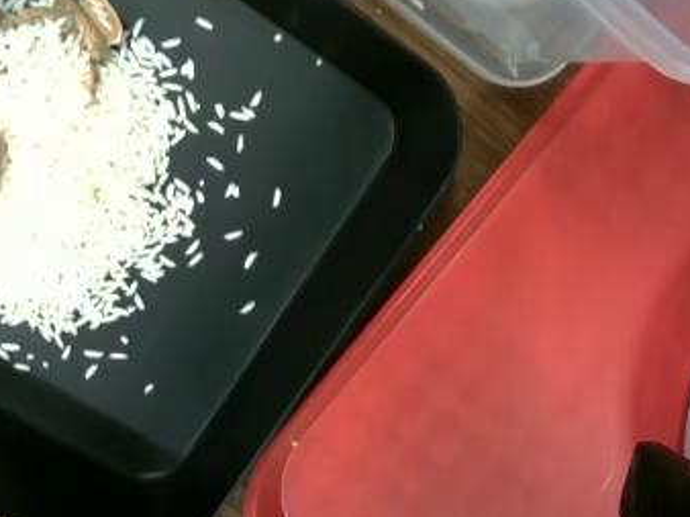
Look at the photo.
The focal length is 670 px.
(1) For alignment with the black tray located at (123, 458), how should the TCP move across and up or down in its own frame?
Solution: The in-plane displacement from the gripper axis to the black tray located at (123, 458) amounts to 6.8 cm to the left and 10.7 cm down.
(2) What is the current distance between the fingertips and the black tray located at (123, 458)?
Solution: The fingertips are 17.1 cm from the black tray located at (123, 458).
